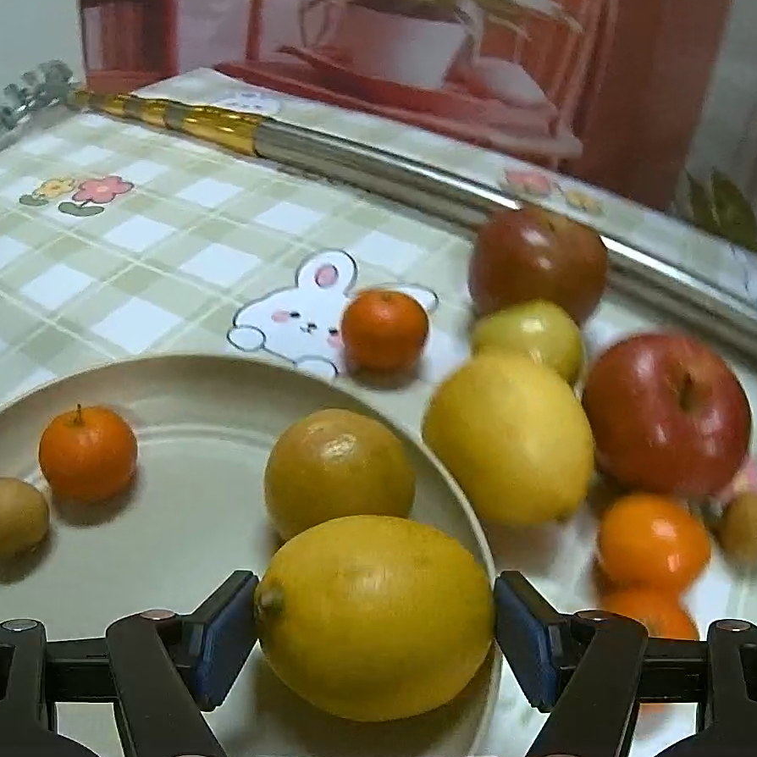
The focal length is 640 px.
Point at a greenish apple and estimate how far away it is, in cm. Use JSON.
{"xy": [530, 338], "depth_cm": 23.6}
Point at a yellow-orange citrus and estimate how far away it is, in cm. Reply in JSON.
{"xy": [339, 475], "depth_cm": 18.0}
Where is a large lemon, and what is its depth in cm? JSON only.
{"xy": [375, 617], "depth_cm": 12.6}
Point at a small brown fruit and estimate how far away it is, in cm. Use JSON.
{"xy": [7, 516], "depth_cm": 17.9}
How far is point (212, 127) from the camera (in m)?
0.420
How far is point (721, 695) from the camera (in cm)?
6.5
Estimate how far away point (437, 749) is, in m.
0.157
